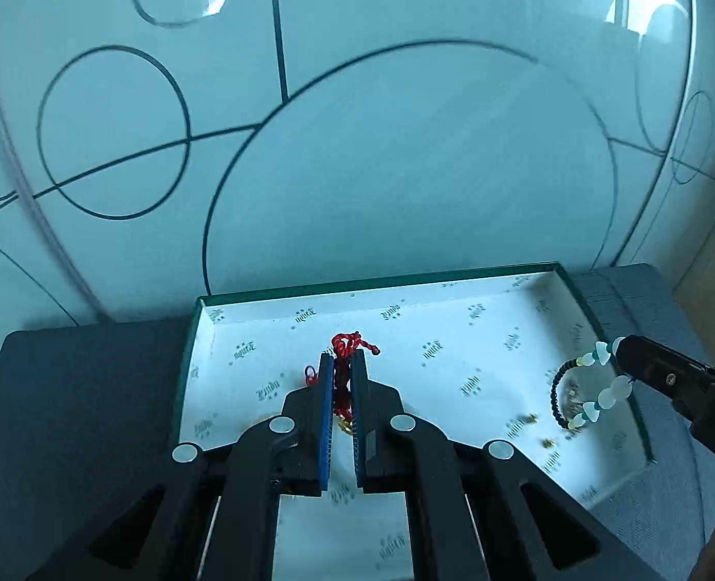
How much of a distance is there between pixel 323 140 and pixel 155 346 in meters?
0.23

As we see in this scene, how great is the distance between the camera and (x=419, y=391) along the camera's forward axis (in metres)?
0.22

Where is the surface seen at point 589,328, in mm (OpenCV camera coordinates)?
(206, 34, 222)

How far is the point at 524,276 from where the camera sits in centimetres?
26.7

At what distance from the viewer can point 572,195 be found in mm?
269

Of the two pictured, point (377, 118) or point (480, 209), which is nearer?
point (377, 118)

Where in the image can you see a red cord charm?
(346, 346)

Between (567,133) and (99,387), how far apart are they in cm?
48.7

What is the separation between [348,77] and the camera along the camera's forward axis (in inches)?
6.76

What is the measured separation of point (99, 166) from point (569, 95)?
39.4 cm

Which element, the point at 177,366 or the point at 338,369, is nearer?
the point at 338,369

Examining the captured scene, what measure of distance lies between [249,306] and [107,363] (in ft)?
0.53

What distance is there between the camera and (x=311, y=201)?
0.24m

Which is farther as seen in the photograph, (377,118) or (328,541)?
(377,118)

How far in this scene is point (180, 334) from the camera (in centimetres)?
25.2

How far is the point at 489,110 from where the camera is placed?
0.20 meters

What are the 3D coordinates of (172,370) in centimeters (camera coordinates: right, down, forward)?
(-15.5, 6.8, 22.6)

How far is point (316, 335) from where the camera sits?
0.822ft
